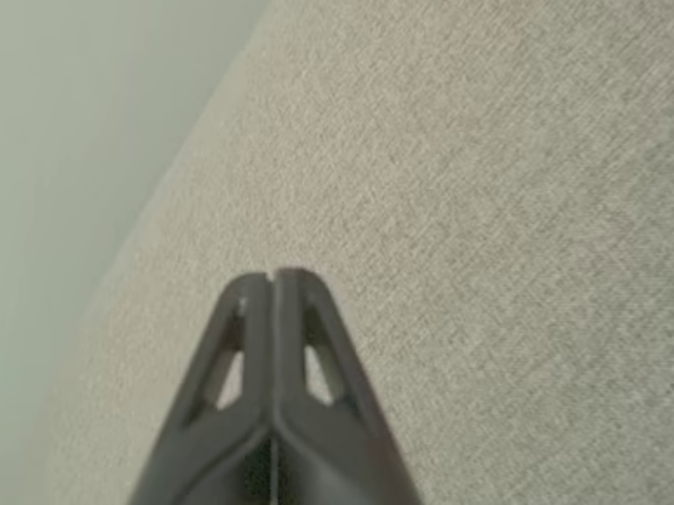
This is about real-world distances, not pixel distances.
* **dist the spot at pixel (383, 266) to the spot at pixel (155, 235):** 24.3 cm.
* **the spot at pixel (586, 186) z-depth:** 20.6 cm.
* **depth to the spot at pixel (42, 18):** 74.5 cm.
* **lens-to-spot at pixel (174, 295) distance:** 39.7 cm.
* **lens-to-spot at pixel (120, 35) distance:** 76.9 cm.
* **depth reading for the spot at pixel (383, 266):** 26.0 cm.
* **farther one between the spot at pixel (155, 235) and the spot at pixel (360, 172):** The spot at pixel (155, 235).
